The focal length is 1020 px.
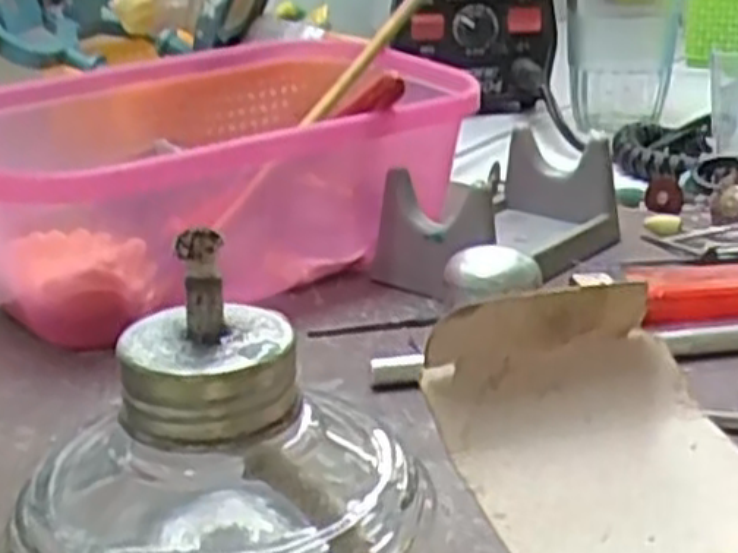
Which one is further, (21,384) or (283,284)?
(283,284)

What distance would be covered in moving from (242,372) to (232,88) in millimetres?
299

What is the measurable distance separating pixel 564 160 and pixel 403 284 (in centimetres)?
21.4

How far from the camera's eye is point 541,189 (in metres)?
0.414

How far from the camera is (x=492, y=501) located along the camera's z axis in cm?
16.3

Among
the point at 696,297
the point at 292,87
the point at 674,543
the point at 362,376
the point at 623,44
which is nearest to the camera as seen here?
the point at 674,543

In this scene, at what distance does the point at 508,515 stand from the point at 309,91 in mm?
320

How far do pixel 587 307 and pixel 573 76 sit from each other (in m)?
0.423

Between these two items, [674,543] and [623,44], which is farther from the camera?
[623,44]

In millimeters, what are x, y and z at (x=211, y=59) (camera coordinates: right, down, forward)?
(-66, -91, 427)

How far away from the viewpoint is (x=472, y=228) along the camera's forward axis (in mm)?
339

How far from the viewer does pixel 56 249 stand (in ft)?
1.141

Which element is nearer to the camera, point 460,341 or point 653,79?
point 460,341

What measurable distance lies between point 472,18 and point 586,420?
1.553ft

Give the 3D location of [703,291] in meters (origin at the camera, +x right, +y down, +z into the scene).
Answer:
(0.111, 0.005, 0.338)

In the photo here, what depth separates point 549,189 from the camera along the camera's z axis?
413 millimetres

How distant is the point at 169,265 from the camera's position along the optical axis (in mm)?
339

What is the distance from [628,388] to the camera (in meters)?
0.188

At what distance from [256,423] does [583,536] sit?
0.054 metres

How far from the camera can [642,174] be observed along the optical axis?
19.49 inches

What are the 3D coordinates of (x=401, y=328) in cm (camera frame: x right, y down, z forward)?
(1.1, 1.7, 32.8)

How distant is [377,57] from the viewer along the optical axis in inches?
17.07

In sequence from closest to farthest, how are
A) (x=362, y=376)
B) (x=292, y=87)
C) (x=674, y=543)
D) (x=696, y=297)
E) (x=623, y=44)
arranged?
(x=674, y=543), (x=362, y=376), (x=696, y=297), (x=292, y=87), (x=623, y=44)
